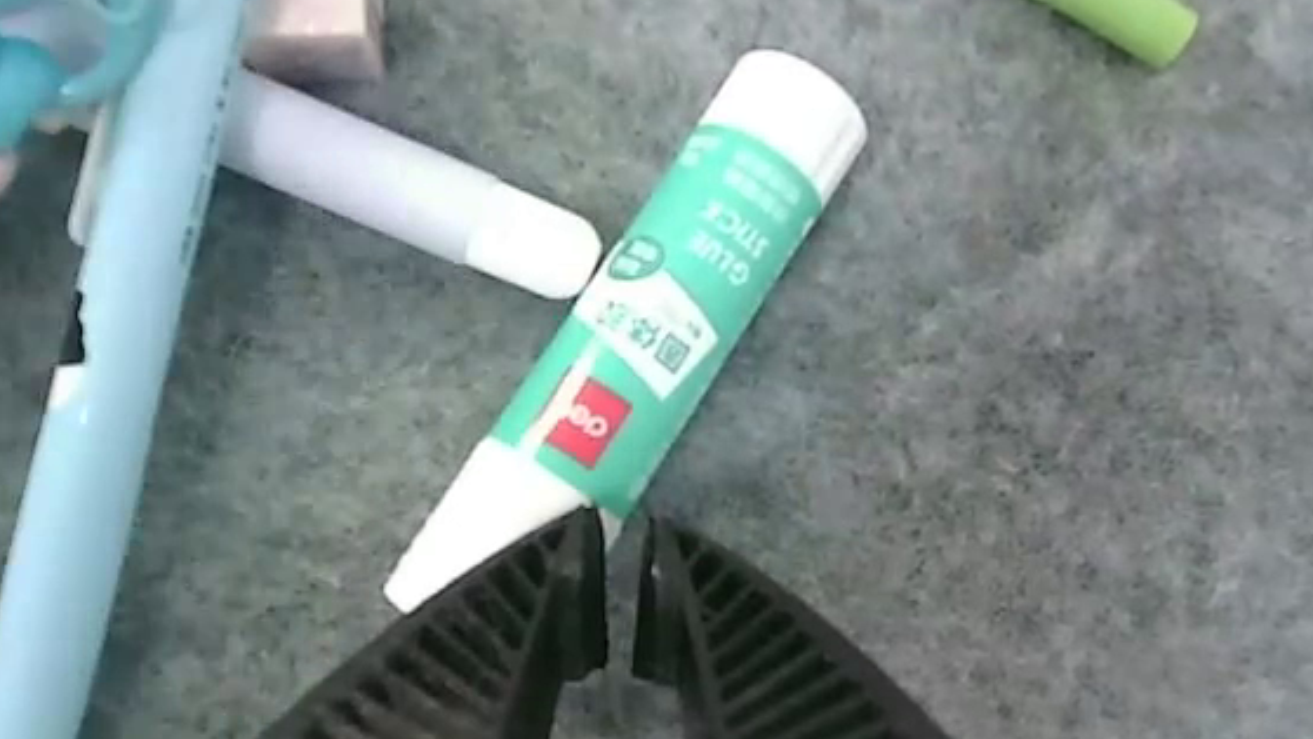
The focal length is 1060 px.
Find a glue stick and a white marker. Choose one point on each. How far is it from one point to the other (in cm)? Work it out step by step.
Glue stick: pixel (674, 318), depth ≈ 12.9 cm
White marker: pixel (401, 189), depth ≈ 13.0 cm
Gap in the image plane ≈ 3.7 cm
Depth gap = 13.0 - 12.9 = 0.1 cm
Distance = √(gap in the image plane² + depth gap²) = √(3.7² + 0.1²) = 3.7 cm
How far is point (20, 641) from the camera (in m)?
0.117
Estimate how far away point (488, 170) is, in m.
0.142
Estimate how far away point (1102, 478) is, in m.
0.150
